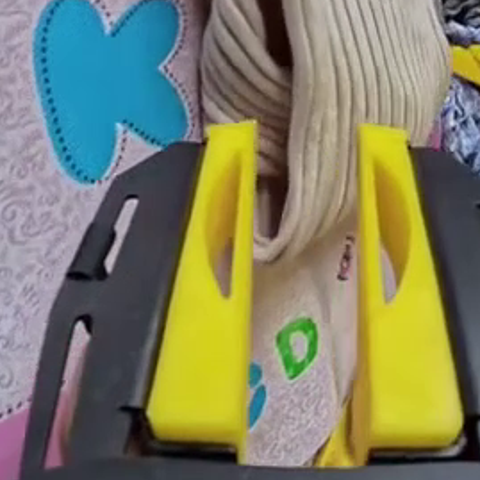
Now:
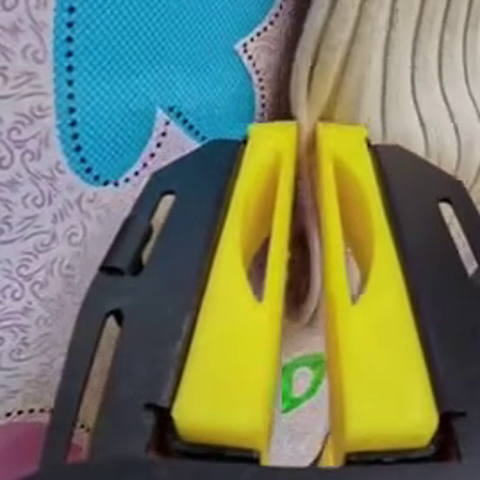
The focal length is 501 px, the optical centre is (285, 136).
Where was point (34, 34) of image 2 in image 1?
[24, 80]
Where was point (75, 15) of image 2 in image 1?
[47, 63]
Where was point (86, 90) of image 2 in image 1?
[65, 115]
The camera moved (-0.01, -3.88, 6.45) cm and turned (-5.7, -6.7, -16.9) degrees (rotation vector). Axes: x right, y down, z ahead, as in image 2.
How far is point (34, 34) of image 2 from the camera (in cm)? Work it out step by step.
Same point in image 1: (24, 80)
Lens distortion: too large to triangulate
Estimated depth: about 12.6 cm
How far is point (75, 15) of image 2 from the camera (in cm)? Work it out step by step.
Same point in image 1: (47, 63)
Lens distortion: too large to triangulate
Estimated depth: about 13.5 cm
